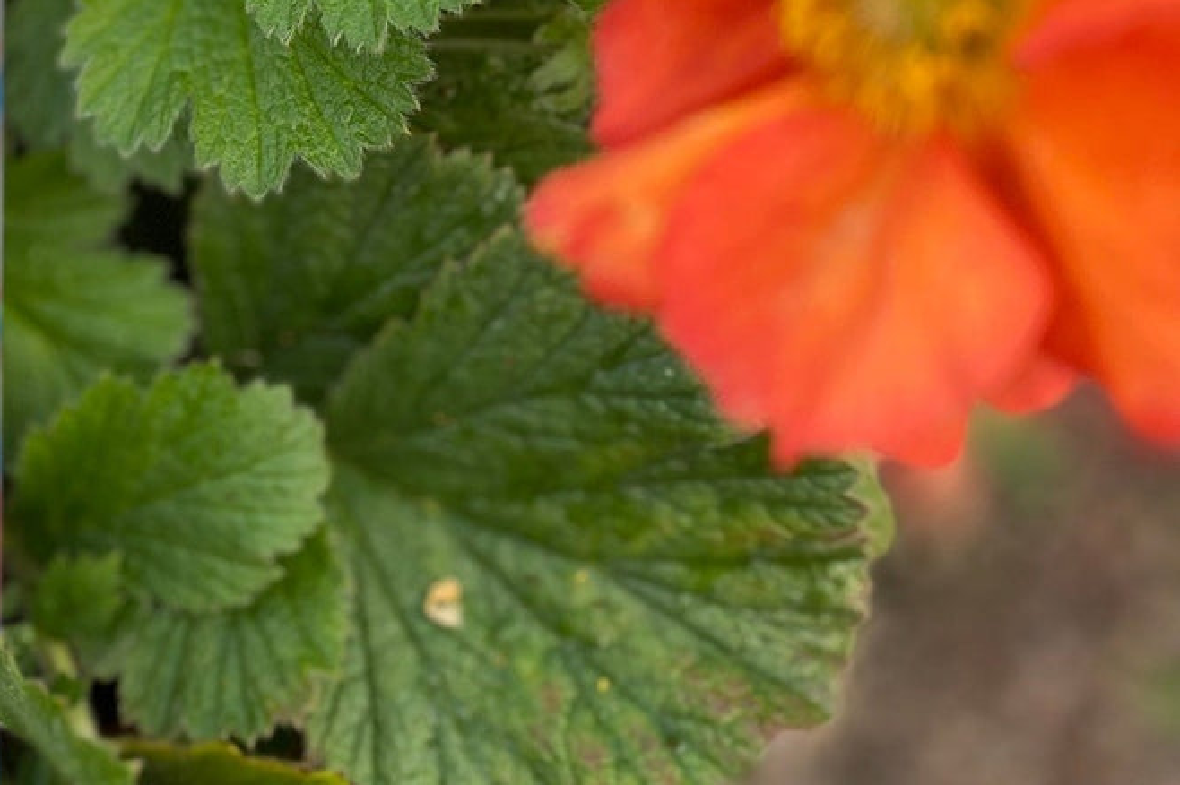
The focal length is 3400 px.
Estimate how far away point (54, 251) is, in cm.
23.2
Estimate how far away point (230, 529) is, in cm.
21.7
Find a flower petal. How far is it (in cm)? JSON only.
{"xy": [847, 285], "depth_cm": 16.5}
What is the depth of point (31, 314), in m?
0.232
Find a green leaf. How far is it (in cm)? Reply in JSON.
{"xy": [560, 574], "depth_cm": 22.2}
